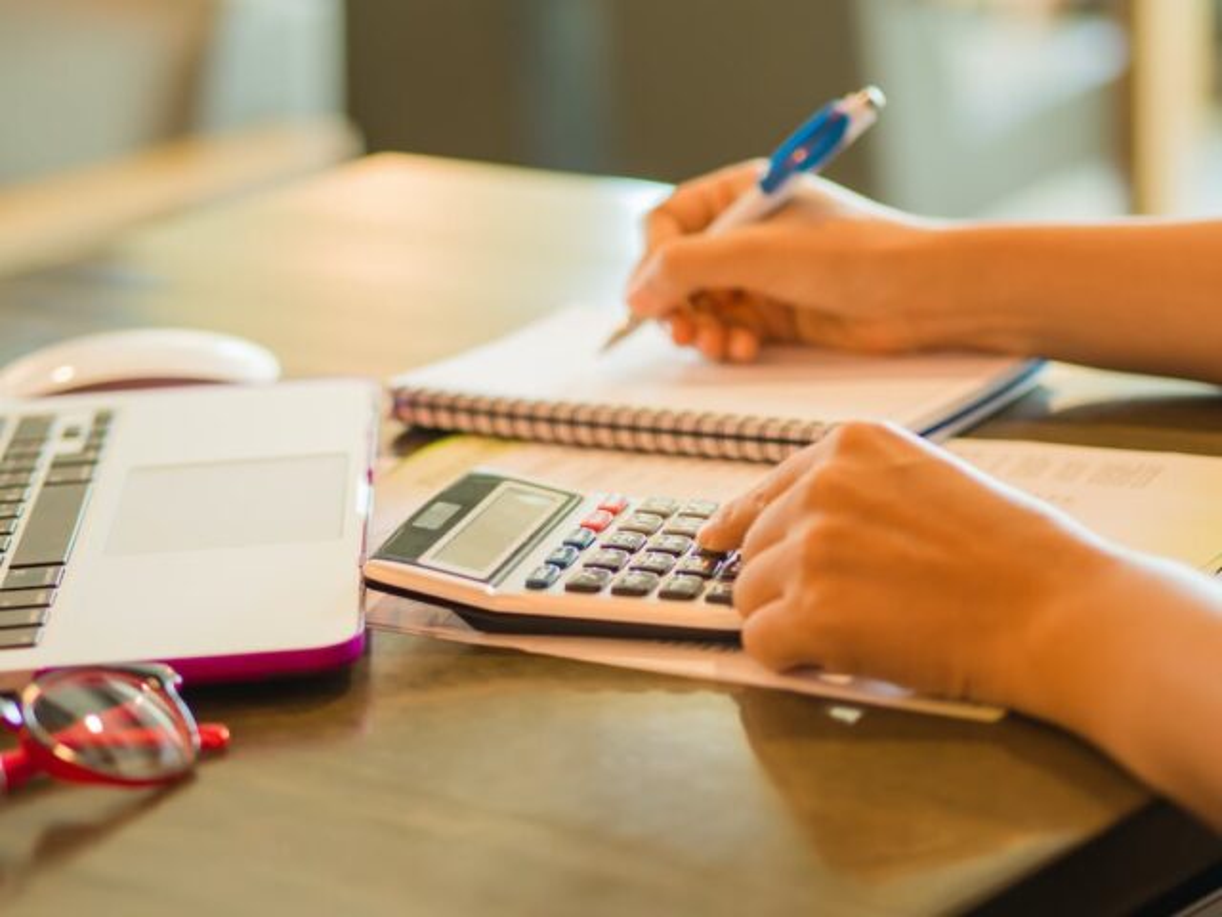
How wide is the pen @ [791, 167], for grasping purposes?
Around 0.6 in.
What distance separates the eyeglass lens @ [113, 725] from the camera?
Around 29.6 in.
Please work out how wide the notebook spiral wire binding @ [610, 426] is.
Around 0.5 in.
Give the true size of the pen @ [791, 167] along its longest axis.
Around 5.5 in.
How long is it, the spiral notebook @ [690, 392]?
Around 8.5 in.
